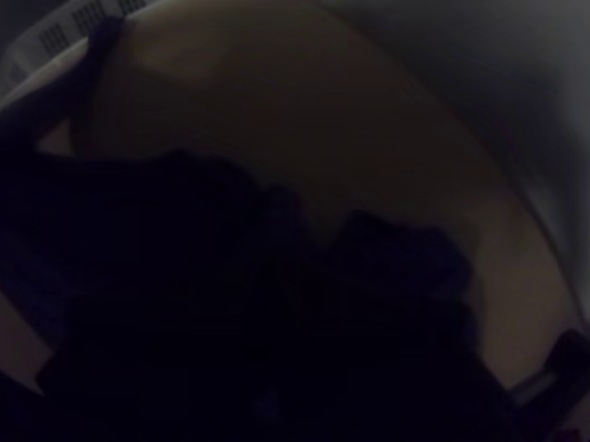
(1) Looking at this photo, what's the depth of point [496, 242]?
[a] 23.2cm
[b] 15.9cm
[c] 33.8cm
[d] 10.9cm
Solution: a
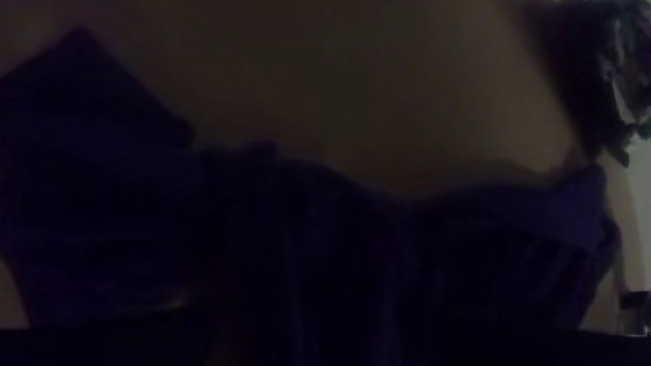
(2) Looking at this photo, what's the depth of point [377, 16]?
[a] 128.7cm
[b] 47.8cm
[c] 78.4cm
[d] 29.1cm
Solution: d
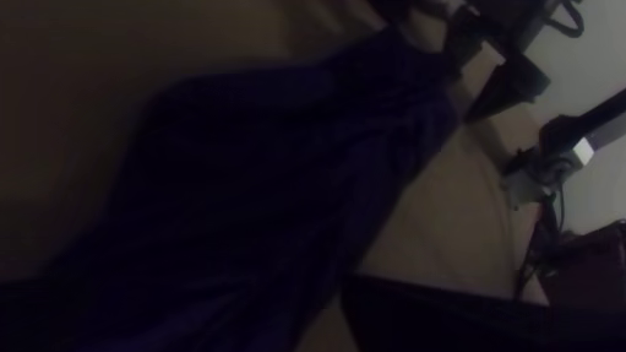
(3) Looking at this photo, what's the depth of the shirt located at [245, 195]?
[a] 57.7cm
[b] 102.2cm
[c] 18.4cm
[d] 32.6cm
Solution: d
